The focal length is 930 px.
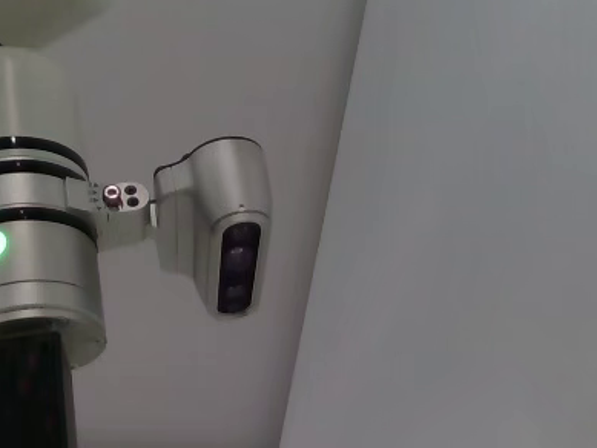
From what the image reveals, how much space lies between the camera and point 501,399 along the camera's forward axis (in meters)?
0.613

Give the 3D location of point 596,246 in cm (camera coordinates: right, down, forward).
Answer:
(18.0, 1.3, 55.8)

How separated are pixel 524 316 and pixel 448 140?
163 mm

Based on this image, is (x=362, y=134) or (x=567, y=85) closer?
(x=567, y=85)

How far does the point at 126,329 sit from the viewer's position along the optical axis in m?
0.801

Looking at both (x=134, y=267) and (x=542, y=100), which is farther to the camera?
(x=134, y=267)

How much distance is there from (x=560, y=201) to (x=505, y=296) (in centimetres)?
7.7

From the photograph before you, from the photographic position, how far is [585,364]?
55.3 centimetres

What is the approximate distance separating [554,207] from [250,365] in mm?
369

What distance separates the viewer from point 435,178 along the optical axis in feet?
2.338

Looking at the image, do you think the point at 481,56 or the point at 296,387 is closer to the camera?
the point at 481,56

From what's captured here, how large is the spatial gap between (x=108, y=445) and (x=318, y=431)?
0.597 feet

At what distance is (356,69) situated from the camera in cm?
84.1

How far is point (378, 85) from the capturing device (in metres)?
0.805

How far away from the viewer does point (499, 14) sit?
673 millimetres

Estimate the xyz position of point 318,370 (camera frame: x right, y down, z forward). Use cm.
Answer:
(1.8, 13.1, 82.5)

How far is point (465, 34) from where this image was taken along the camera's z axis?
2.315ft

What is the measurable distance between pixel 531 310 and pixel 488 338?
0.147ft

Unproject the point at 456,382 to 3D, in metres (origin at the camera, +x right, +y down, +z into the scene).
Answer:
(0.112, 0.113, 0.656)

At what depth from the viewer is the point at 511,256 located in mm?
624

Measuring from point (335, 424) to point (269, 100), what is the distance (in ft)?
0.956
